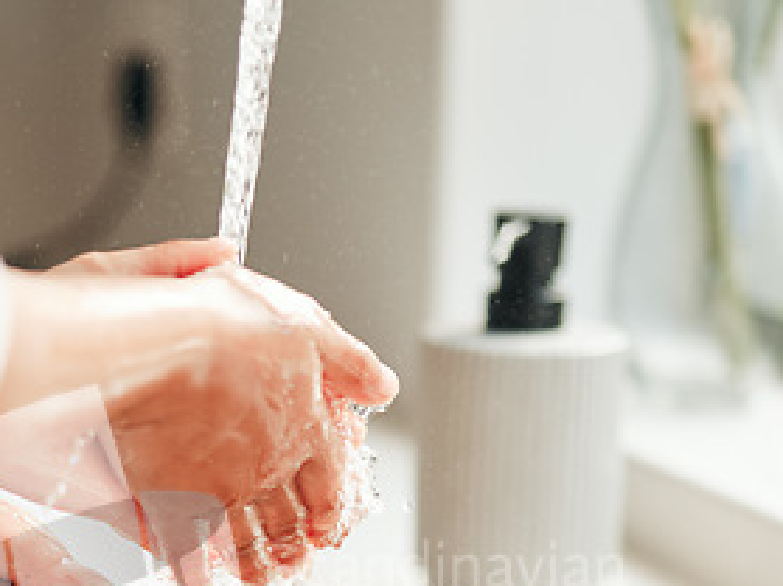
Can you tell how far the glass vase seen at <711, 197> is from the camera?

1.206 m

